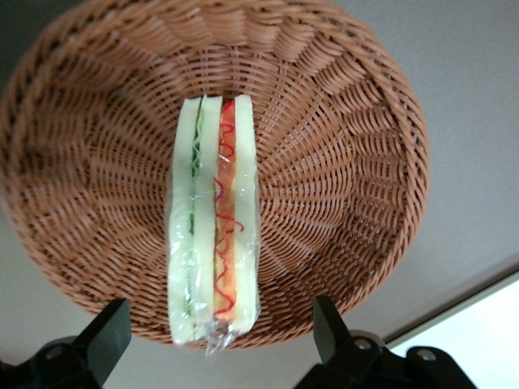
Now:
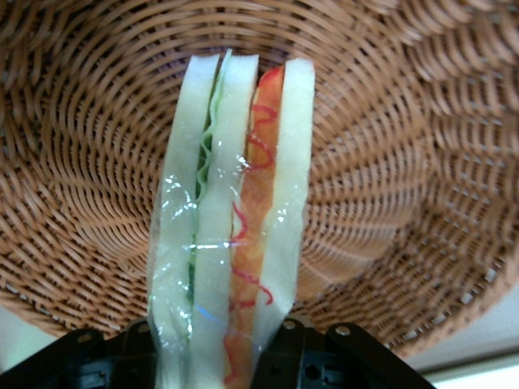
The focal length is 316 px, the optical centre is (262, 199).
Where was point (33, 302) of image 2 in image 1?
[92, 295]
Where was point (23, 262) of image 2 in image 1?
[83, 266]
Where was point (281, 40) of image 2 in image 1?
[237, 86]
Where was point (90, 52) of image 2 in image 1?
[121, 113]
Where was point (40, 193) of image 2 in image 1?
[90, 214]
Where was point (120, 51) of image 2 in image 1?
[140, 109]
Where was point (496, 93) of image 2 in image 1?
[367, 96]
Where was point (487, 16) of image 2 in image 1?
[343, 57]
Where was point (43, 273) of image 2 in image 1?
[97, 274]
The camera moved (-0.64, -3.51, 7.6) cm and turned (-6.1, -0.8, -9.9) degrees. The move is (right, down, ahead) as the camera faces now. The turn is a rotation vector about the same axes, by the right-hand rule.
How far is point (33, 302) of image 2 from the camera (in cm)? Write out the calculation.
Match in image 1: (92, 295)
Lens distortion: small
With the camera's turn undone = (92, 295) rotated by (6.1, 0.8, 9.9) degrees = (90, 230)
Shift in y = 230 − 302 = -72 px
Pixels from centre = 230 − 199 = 31 px
Depth = (focal length × move down − pixels from centre × move ahead) ÷ shift = (316 × (-3.51) − 31 × 7.6) ÷ (-72) = (-1109.16 − 235.6) ÷ (-72) = -1344.76 ÷ (-72) = 18.7 cm
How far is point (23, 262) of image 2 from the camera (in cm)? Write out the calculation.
Match in image 1: (83, 266)
Lens distortion: small
With the camera's turn undone = (83, 266) rotated by (6.1, 0.8, 9.9) degrees = (85, 201)
Shift in x = 85 − 23 = 62 px
Pixels from centre = 85 − 262 = -177 px
Depth = (focal length × move right − pixels from centre × move ahead) ÷ shift = (316 × (-0.64) − (-177) × 7.6) ÷ 62 = (-202.24 − (-1345.2)) ÷ 62 = 1142.96 ÷ 62 = 18.4 cm
